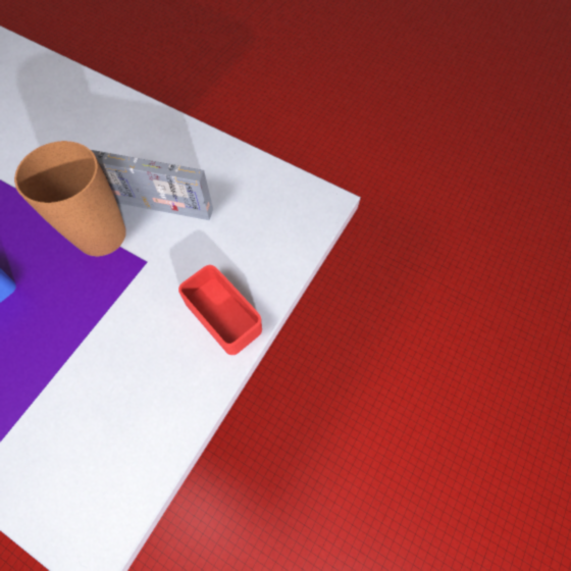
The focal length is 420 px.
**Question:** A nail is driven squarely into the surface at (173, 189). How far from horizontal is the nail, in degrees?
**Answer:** 0

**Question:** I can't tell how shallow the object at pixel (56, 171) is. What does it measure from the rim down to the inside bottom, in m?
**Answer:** 0.119

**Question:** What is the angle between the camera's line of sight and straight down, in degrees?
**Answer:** 25

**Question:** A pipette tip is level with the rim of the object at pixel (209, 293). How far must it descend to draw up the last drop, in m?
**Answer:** 0.032

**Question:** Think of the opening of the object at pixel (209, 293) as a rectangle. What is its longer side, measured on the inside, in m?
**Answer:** 0.090

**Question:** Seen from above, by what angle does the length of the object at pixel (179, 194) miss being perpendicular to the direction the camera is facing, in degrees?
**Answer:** 12

